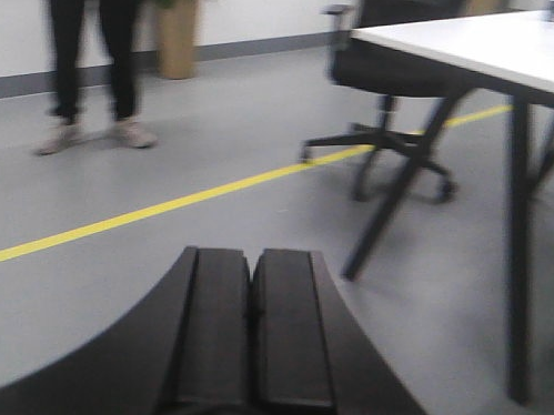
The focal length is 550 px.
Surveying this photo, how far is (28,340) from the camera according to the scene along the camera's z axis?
1.325m

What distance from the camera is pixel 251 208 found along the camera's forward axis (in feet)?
6.475

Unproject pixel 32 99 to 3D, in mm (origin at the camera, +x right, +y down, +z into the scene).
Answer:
(-1307, -579, 2845)

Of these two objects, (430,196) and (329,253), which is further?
(430,196)

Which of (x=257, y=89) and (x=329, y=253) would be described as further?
(x=257, y=89)

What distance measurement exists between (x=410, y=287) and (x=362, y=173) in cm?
61.3

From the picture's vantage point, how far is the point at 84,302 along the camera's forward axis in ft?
4.789

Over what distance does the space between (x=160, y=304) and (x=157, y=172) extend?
6.955 ft

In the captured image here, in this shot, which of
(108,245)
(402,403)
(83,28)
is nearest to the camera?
(402,403)

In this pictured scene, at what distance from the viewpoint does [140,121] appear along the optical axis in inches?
104.08

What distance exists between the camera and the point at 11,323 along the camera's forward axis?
1.370 m

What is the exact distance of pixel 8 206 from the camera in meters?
1.852

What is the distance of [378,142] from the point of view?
2234mm

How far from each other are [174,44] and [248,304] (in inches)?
132.73

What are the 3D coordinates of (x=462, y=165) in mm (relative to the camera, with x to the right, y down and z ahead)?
(806, -185, 2453)

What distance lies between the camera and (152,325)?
0.091 meters

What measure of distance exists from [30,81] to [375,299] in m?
2.354

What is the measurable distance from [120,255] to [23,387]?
1643 millimetres

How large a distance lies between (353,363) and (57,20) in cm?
231.4

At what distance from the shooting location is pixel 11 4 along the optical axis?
9.159 ft

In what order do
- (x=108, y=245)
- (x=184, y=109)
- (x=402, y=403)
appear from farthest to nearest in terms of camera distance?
(x=184, y=109)
(x=108, y=245)
(x=402, y=403)

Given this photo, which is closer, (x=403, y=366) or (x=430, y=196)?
(x=403, y=366)

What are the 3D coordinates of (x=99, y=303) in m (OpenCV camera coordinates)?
(-0.472, 0.255, 1.460)
